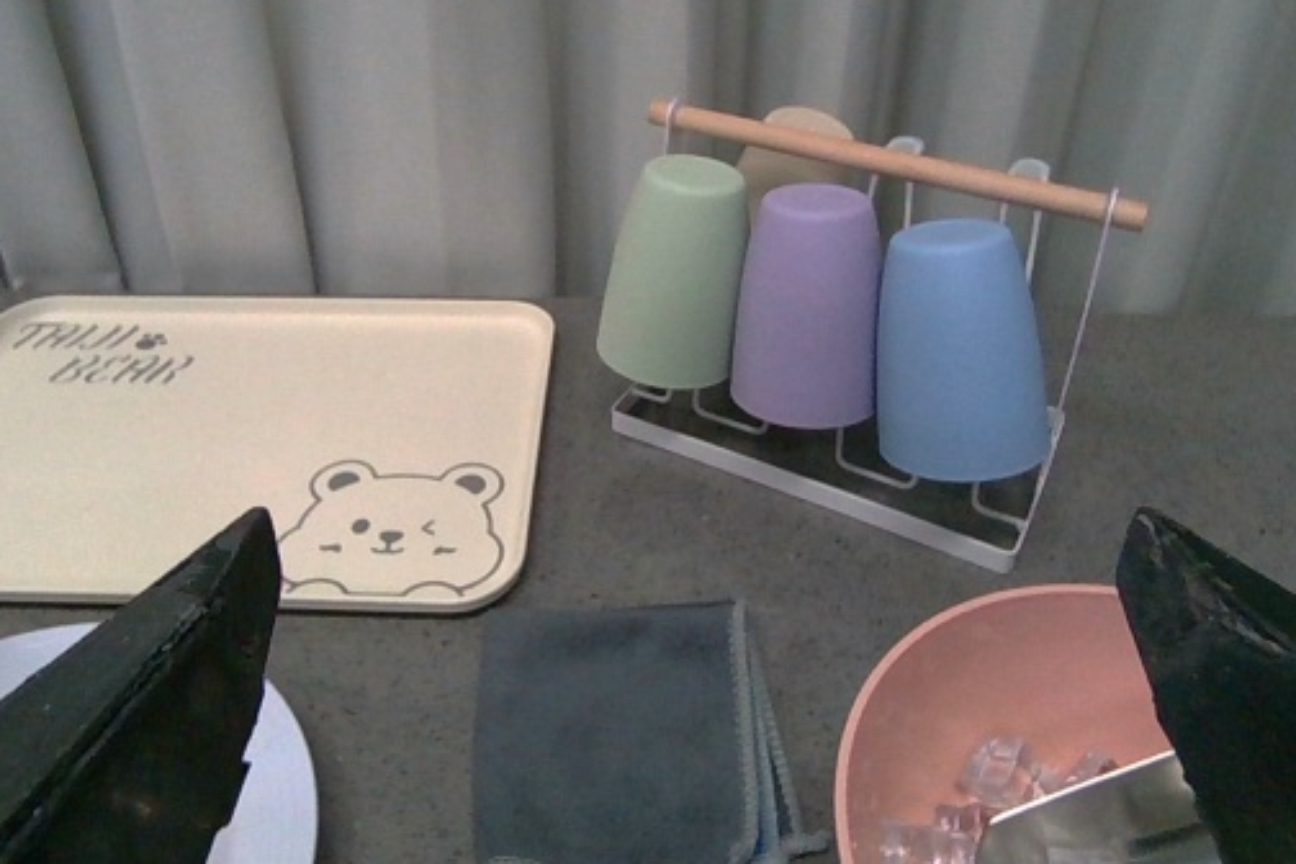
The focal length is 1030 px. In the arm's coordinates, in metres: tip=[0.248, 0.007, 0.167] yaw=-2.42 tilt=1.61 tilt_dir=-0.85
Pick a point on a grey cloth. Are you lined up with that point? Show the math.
Grey cloth: at (631, 744)
Spot straight below the gripper: below the image
Offset right in the image ≈ 0.001 m
Offset up in the image ≈ 0.206 m
Image right, in the arm's axes = (cos(yaw), sin(yaw)) = (cos(-2.42), sin(-2.42)) = (-0.751, -0.661)
Image up, in the arm's axes = (-sin(yaw), cos(yaw)) = (0.661, -0.751)
Move = offset right * image right + offset up * image up = 0.001 * (-0.751, -0.661) + 0.206 * (0.661, -0.751) = (0.135, -0.155) m
Target = tip + move = (0.248, 0.007) + (0.135, -0.155) = (0.383, -0.148) m
Length of the move = sqrt(0.135^2 + (-0.155)^2) = 0.206 m
Lined up (within 0.02 m)? 0.206 >= 0.02, so no
